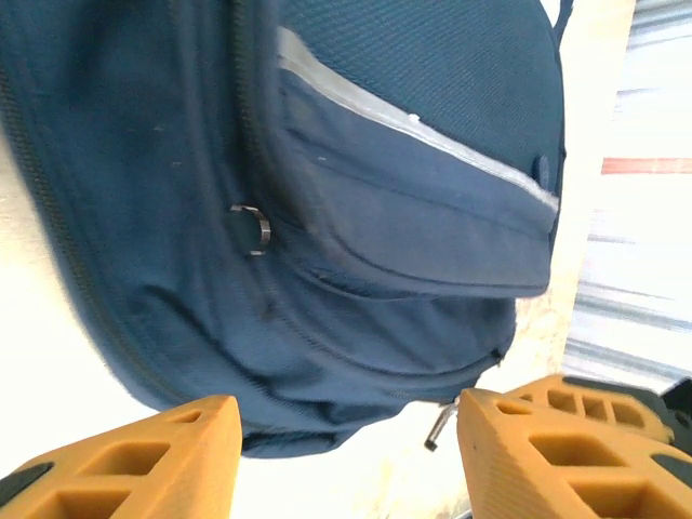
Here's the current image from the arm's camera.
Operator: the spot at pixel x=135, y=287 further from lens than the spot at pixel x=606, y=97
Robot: no
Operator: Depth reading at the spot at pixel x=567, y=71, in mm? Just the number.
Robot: 474
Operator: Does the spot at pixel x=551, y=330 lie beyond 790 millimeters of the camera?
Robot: no
